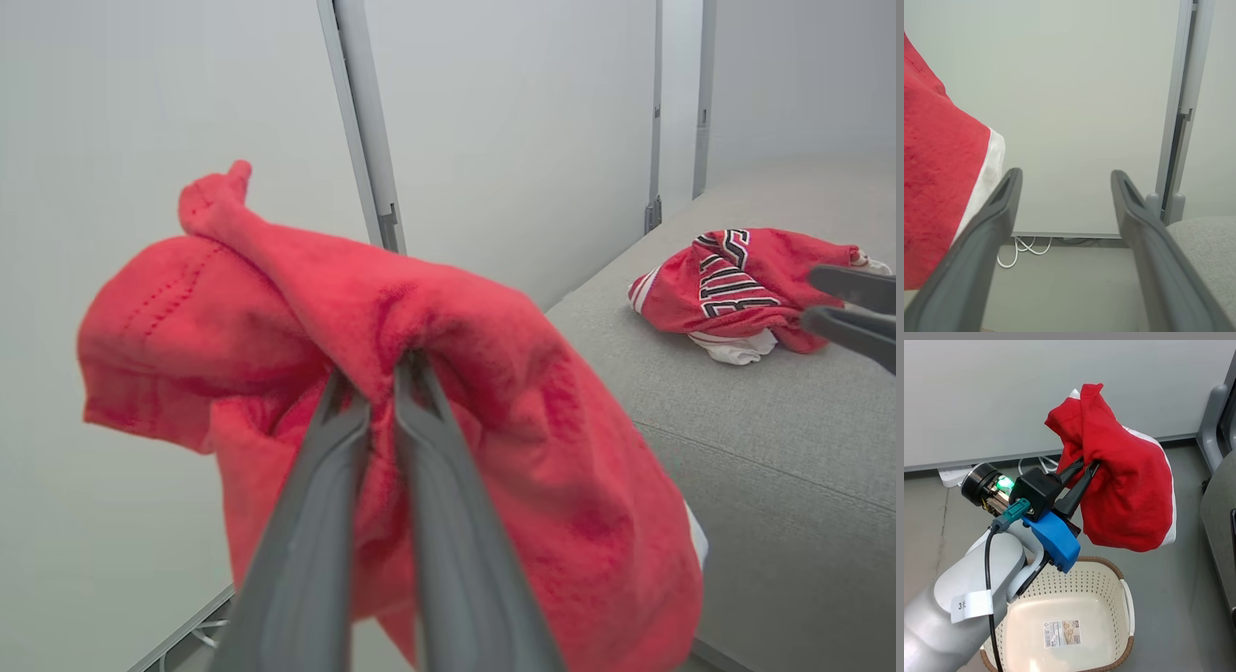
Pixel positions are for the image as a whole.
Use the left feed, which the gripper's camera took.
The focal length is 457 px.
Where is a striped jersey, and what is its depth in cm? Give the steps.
Location: (730, 280)
Opposite edges: (740, 366), (770, 228)
Apparent size = √((770 − 740)² + (366 − 228)²) = 141 px
Physical size ≈ 13.5 cm
Depth = focal length × physical size ÷ apparent size = 457 × 13.5 ÷ 141 = 43.8 cm
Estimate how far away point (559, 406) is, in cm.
11.4
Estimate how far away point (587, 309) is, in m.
0.604
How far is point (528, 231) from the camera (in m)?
1.023
